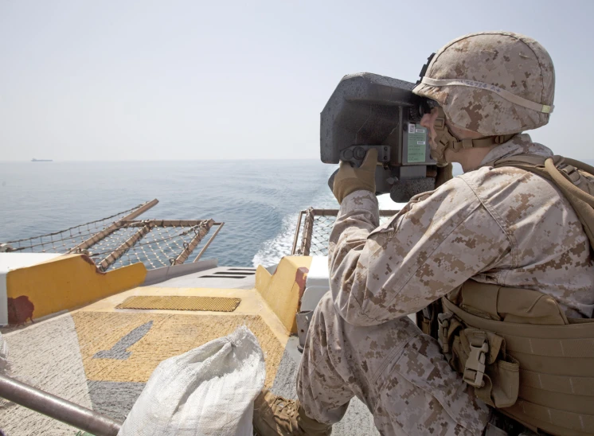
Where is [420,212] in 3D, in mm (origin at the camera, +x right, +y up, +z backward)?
(318, 13, -1009)

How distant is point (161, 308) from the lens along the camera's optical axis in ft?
9.57

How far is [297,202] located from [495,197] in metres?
17.3

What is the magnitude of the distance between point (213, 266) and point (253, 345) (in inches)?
176

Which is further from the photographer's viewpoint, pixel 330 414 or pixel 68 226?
pixel 68 226

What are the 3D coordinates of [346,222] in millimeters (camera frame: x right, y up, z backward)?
(175, -15, -1384)

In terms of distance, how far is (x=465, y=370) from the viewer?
3.31 ft

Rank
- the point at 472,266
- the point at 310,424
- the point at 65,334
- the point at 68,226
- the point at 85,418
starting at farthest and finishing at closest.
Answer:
the point at 68,226 → the point at 65,334 → the point at 310,424 → the point at 85,418 → the point at 472,266

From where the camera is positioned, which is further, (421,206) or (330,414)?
(330,414)

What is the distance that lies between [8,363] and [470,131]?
2.37m

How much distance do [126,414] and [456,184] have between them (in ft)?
5.41

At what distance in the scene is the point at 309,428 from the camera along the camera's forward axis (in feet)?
4.61

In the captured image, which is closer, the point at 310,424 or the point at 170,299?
the point at 310,424

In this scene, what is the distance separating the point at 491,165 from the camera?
3.67ft

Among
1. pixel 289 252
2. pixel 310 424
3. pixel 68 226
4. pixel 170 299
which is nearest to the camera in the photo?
pixel 310 424

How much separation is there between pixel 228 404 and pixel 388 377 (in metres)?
0.54

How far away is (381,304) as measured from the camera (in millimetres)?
1057

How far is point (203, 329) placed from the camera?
8.39 ft

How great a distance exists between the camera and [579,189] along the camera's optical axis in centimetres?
90

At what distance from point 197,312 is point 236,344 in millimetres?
1423

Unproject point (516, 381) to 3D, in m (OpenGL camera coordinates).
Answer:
(0.53, -0.40, -0.96)

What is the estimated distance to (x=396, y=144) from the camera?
1776 millimetres

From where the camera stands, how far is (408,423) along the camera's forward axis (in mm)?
1077
